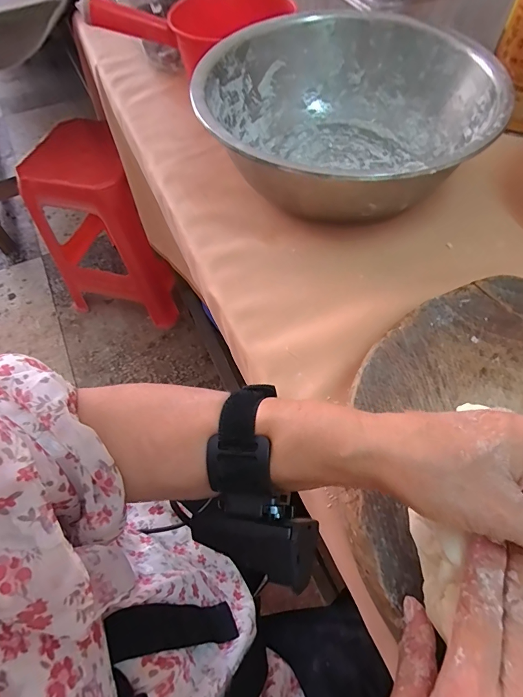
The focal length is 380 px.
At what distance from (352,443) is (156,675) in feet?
0.648

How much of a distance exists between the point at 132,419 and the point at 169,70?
684 mm

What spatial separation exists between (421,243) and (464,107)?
7.53 inches

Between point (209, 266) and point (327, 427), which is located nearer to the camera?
point (327, 427)

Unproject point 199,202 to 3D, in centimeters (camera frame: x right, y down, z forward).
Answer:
(-7.9, -18.5, 50.0)

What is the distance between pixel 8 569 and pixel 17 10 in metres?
1.156

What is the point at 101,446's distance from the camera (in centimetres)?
20.7

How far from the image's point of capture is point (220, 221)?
18.58 inches

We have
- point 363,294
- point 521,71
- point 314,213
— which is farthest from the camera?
point 521,71

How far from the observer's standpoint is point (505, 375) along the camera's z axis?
11.77 inches

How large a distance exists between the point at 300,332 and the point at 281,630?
345 mm

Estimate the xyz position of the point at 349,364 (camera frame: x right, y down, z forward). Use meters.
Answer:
(0.084, 0.016, 0.355)

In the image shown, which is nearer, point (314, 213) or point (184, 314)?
point (314, 213)

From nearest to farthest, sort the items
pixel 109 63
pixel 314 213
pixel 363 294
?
pixel 363 294 < pixel 314 213 < pixel 109 63

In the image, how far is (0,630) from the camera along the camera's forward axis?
15.6 centimetres

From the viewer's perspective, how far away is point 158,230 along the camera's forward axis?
873 millimetres

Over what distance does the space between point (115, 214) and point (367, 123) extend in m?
0.711

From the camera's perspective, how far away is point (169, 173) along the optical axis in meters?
0.530

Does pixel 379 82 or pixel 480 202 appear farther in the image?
pixel 379 82

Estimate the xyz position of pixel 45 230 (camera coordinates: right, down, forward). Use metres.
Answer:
(-0.599, -0.324, 1.103)

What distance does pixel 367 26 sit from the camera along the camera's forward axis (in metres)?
0.527

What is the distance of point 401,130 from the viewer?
1.815 ft

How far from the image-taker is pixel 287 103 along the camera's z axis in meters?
0.573
